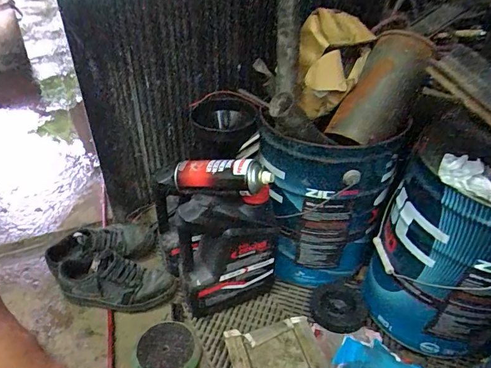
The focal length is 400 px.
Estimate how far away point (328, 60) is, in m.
0.72
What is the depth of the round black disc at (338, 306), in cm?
87.2
